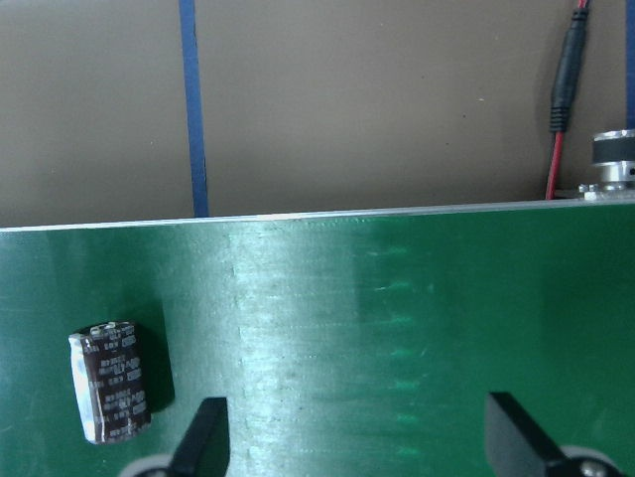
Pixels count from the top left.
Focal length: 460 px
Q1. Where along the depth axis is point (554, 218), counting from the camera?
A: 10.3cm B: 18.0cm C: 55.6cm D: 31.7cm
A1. B

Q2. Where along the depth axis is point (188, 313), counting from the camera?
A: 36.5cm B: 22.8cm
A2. B

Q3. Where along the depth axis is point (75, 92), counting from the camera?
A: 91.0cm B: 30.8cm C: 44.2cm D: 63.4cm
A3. B

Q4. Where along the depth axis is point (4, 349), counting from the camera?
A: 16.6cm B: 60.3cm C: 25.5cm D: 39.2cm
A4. C

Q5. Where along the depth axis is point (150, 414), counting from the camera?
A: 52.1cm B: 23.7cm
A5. B

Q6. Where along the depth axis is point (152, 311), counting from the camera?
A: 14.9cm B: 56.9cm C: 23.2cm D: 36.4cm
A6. C

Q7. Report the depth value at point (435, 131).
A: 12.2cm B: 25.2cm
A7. B

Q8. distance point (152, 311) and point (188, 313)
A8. 2.0cm

